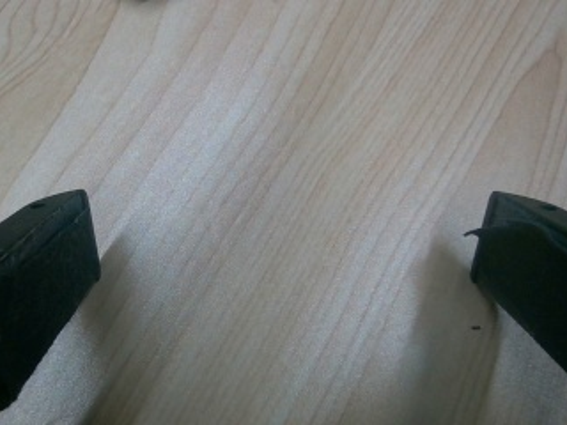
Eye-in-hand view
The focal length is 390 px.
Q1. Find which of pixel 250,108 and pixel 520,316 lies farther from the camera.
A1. pixel 250,108

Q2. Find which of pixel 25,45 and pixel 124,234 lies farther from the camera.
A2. pixel 25,45

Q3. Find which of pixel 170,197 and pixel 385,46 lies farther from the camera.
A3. pixel 385,46

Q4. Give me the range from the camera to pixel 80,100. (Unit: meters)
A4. about 0.111 meters

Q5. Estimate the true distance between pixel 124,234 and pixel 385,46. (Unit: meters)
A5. about 0.099 meters

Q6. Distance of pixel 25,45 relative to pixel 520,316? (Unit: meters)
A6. about 0.155 meters

